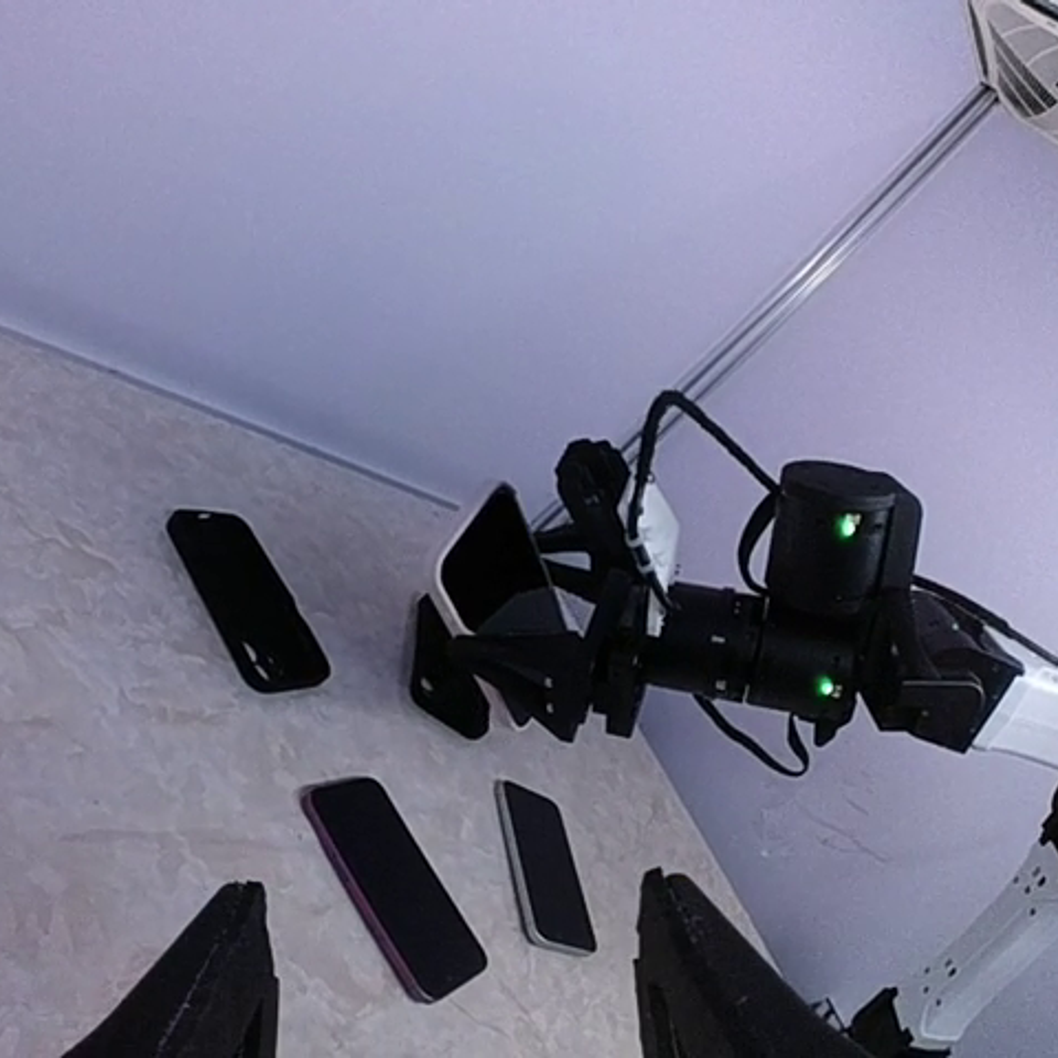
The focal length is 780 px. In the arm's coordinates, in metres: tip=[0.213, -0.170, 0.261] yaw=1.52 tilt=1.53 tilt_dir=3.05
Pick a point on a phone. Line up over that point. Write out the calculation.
Phone: pixel (422, 931)
Where the gripper would land: below the image
Error right in the image ≈ 0.202 m
Error up in the image ≈ 0.193 m
Image right, in the arm's axes = (cos(yaw), sin(yaw)) = (cos(1.52), sin(1.52)) = (0.051, 0.999)
Image up, in the arm's axes = (-sin(yaw), cos(yaw)) = (-0.999, 0.051)
Move = error right × image right + error up × image up = 0.202 × (0.051, 0.999) + 0.193 × (-0.999, 0.051) = (-0.183, 0.212) m
Target = tip + move = (0.213, -0.170) + (-0.183, 0.212) = (0.030, 0.042) m
Distance to move = √((-0.183)² + 0.212²) = 0.280 m
Lined up before the move (within 0.02 m)? 0.280 ≥ 0.02, so no
